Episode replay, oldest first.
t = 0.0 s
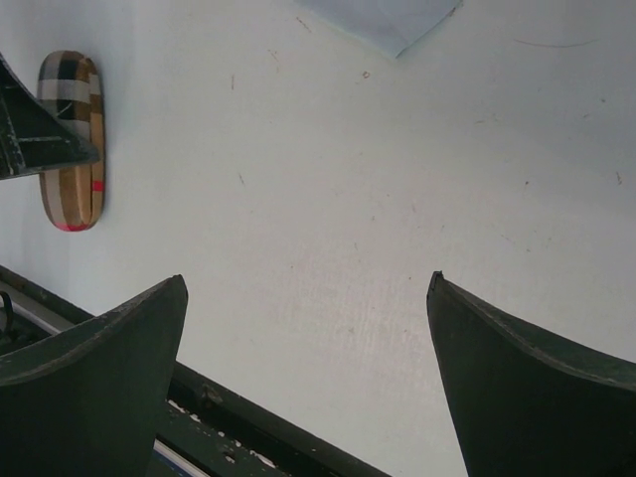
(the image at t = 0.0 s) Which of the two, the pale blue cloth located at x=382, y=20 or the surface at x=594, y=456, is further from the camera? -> the pale blue cloth located at x=382, y=20
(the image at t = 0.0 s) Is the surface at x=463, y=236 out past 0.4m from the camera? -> no
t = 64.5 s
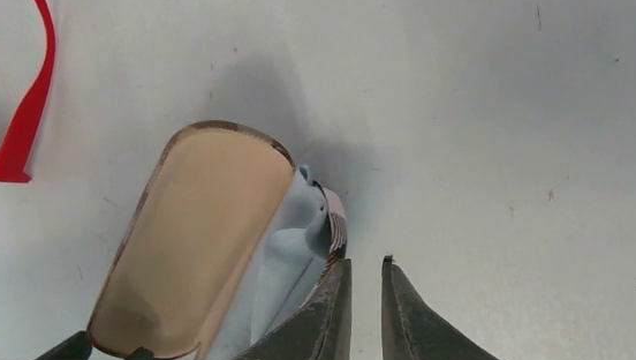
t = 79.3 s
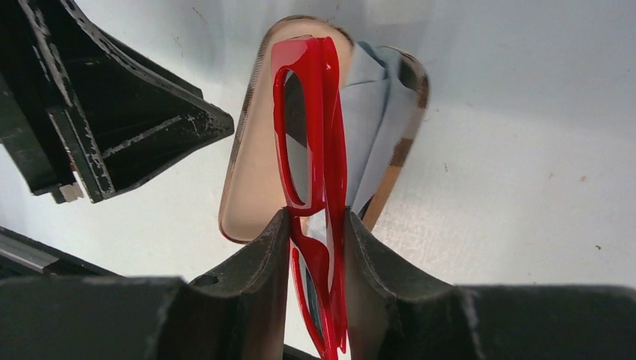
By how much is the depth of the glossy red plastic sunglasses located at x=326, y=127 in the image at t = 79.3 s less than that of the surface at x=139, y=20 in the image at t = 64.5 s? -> 0.190m
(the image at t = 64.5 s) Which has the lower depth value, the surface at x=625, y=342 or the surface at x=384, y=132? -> the surface at x=625, y=342
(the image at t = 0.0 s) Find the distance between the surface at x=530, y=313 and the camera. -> about 0.229m
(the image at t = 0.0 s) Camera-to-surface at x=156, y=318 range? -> about 0.118m
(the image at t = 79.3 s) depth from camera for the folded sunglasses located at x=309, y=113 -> about 0.111m
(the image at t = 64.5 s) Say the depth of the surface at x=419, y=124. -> about 0.214m
